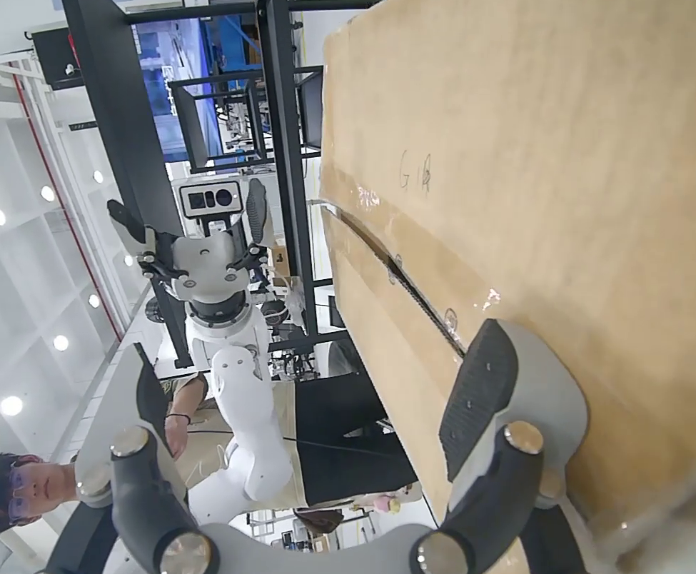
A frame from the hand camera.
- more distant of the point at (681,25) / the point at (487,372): point at (487,372)
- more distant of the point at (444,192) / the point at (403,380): point at (403,380)
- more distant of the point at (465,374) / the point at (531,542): point at (465,374)
